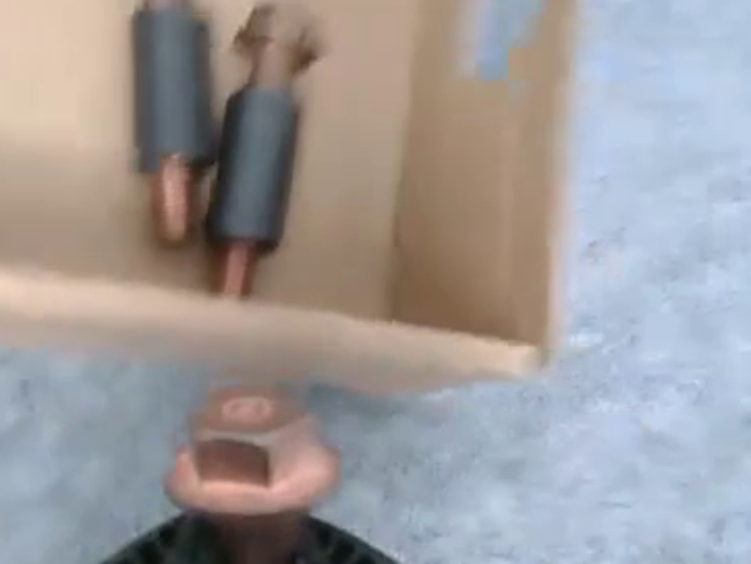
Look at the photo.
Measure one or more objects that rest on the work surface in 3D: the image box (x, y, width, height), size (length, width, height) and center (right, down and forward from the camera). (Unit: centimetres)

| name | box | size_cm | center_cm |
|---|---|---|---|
| copper threaded rod | [149, 156, 46, 91] | [1.8, 0.9, 1.6] | [-4.8, -1.8, 21.8] |

